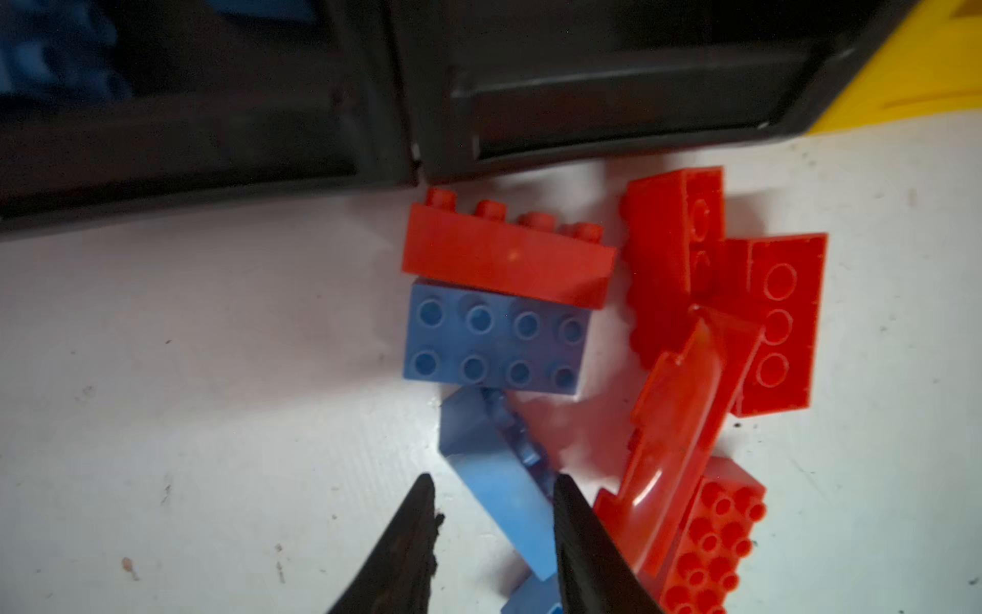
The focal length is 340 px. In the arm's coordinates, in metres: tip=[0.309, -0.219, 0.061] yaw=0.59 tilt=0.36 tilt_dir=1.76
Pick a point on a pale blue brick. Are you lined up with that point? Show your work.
Pale blue brick: pixel (500, 500)
Spot straight below the gripper: (485, 461)
Gap right in the image ≈ 0.006 m
Gap up in the image ≈ -0.013 m
Image right, in the arm's axes = (cos(yaw), sin(yaw)) = (cos(0.59), sin(0.59)) = (0.831, 0.556)
Image up, in the arm's axes = (-sin(yaw), cos(yaw)) = (-0.556, 0.831)
Move = gap right * image right + gap up * image up = 0.006 * (0.831, 0.556) + (-0.013) * (-0.556, 0.831) = (0.012, -0.007) m
Goal = tip + move = (0.309, -0.219) + (0.012, -0.007) = (0.321, -0.226) m
Length of the move = sqrt(0.012^2 + (-0.007)^2) = 0.014 m
Lined up (within 0.02 m)? 0.014 < 0.02, so yes
